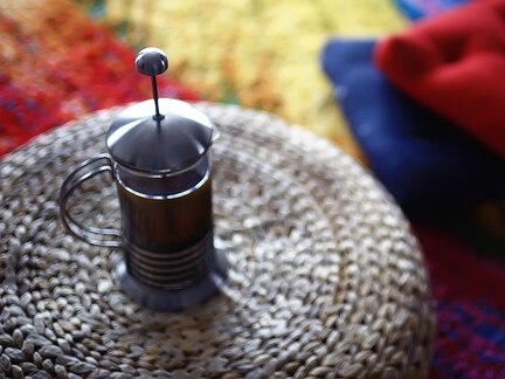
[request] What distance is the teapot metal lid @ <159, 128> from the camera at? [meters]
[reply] about 0.929m
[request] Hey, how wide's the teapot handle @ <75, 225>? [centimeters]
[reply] about 5.3cm
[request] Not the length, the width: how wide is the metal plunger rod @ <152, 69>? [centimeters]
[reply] about 2.2cm
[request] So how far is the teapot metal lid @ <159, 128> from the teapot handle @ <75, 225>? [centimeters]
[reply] about 14.2cm
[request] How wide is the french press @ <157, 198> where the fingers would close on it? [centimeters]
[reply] about 12.0cm
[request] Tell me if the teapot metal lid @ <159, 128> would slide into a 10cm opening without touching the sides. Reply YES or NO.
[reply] YES
